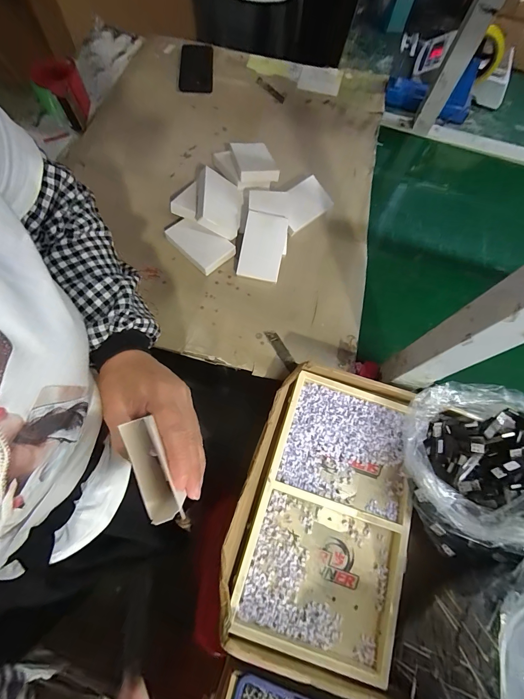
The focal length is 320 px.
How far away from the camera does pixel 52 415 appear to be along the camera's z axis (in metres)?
0.22

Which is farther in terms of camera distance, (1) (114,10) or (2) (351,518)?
(1) (114,10)

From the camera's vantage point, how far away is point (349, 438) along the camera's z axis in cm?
45.8

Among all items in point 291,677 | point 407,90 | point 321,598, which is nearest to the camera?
point 291,677

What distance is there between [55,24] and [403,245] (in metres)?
1.65

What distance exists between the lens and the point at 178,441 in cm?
23.8

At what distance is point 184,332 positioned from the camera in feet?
1.73

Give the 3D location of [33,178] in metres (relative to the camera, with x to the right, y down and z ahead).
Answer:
(-0.184, -0.139, 0.258)

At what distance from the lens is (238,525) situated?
411 millimetres

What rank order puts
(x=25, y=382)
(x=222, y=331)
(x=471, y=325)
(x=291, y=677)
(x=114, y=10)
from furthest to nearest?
(x=114, y=10), (x=222, y=331), (x=291, y=677), (x=471, y=325), (x=25, y=382)

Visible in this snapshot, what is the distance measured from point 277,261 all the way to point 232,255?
86 mm

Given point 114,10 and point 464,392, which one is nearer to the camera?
point 464,392

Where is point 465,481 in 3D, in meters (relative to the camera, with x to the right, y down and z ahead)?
(0.271, 0.174, 0.420)

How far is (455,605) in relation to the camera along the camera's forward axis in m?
0.34

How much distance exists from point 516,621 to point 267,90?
1023 mm

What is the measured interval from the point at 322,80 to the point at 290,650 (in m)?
1.10

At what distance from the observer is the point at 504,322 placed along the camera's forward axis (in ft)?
0.87

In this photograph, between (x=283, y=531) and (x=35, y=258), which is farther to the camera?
(x=283, y=531)

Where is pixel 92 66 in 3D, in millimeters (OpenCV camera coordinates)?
(-421, -707, 790)

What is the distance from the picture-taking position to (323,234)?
0.61 m

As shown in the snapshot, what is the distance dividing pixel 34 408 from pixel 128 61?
99.9 cm

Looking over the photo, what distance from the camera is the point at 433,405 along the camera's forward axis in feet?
1.35

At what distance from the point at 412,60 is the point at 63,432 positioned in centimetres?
117.1
